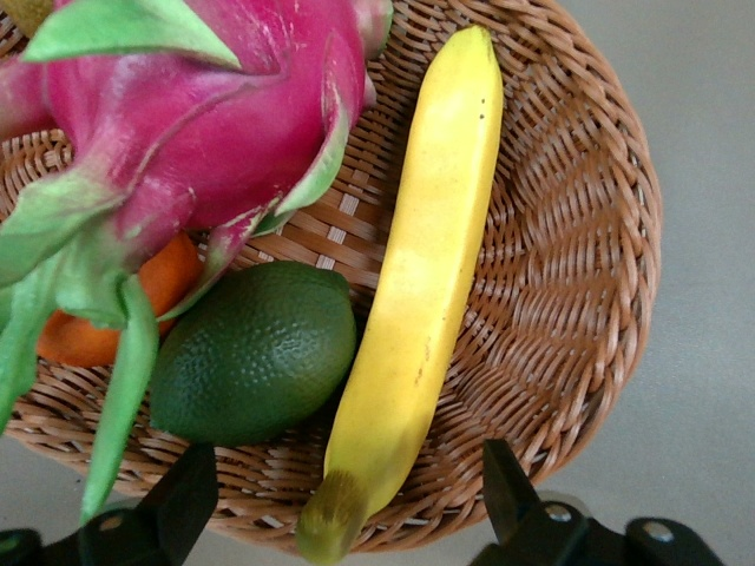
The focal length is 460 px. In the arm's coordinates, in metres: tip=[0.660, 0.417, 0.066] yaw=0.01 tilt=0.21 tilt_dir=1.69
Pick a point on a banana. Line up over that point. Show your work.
Banana: pixel (386, 407)
Going straight down, the gripper lands at: (350, 451)
Offset right in the picture ≈ 0.013 m
Offset up in the picture ≈ 0.015 m
Picture right, in the arm's axes = (cos(yaw), sin(yaw)) = (cos(0.01), sin(0.01)) = (1.000, 0.010)
Picture up, in the arm's axes = (-sin(yaw), cos(yaw)) = (-0.010, 1.000)
Move = offset right × picture right + offset up × picture up = 0.013 × (1.000, 0.010) + 0.015 × (-0.010, 1.000) = (0.013, 0.015) m
Target = tip + move = (0.660, 0.417) + (0.013, 0.015) = (0.673, 0.432) m
Distance to move = √(0.013² + 0.015²) = 0.01985 m
Lined up before moving (within 0.02 m)? 0.01985 < 0.02, so yes
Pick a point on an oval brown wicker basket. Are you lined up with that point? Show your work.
Oval brown wicker basket: pixel (555, 333)
Going straight down, the gripper lands at: (350, 451)
Offset right in the picture ≈ 0.081 m
Offset up in the picture ≈ 0.040 m
Picture right, in the arm's axes = (cos(yaw), sin(yaw)) = (cos(0.01), sin(0.01)) = (1.000, 0.010)
Picture up, in the arm's axes = (-sin(yaw), cos(yaw)) = (-0.010, 1.000)
Move = offset right × picture right + offset up × picture up = 0.081 × (1.000, 0.010) + 0.040 × (-0.010, 1.000) = (0.081, 0.041) m
Target = tip + move = (0.660, 0.417) + (0.081, 0.041) = (0.741, 0.458) m
Distance to move = √(0.081² + 0.041²) = 0.091 m
Lined up (within 0.02 m)? 0.091 ≥ 0.02, so no
